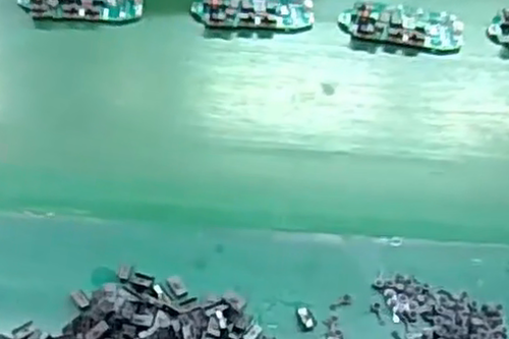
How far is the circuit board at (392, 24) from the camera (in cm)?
57.2
